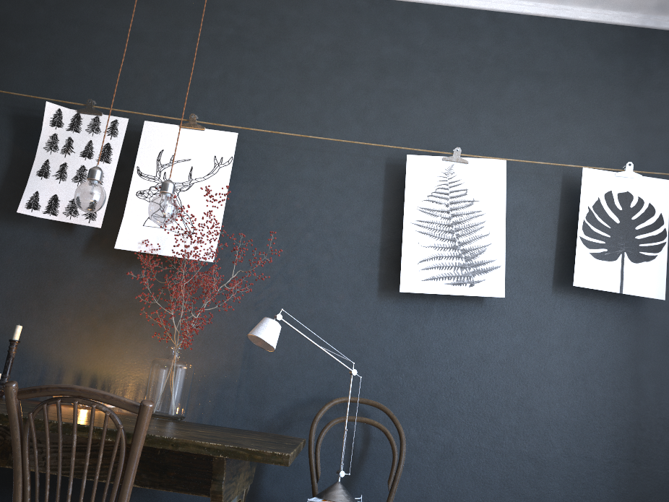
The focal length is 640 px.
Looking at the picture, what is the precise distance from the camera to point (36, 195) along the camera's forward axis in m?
2.95

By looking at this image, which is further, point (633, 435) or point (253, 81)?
point (253, 81)

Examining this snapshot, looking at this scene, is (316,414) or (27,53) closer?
(316,414)

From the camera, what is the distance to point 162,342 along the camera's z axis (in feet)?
9.47

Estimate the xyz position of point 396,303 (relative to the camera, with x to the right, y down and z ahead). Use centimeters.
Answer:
(28, 24, 294)

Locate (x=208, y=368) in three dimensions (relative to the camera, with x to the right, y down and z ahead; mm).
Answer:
(-565, 525, 2859)

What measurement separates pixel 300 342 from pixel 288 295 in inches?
8.7

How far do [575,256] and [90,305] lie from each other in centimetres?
225

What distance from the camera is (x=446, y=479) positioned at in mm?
2751

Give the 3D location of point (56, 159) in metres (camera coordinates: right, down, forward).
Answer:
(-1.31, -0.43, 3.00)

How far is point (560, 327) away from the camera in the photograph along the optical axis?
2.92m

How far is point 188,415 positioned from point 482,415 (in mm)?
1295

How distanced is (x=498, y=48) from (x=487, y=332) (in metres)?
1.45

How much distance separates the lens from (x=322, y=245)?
3.01 m

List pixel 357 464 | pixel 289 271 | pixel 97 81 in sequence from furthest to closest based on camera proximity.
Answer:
pixel 97 81, pixel 289 271, pixel 357 464

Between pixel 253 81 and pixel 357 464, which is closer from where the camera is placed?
pixel 357 464

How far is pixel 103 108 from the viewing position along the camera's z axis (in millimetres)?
3055

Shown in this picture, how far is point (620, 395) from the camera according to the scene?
285cm

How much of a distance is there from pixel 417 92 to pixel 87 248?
1.77 m

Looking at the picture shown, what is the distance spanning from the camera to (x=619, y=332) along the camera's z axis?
291 cm

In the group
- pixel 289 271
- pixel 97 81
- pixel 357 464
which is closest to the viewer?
pixel 357 464

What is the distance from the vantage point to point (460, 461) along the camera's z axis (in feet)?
9.09

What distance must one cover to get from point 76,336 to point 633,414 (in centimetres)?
250
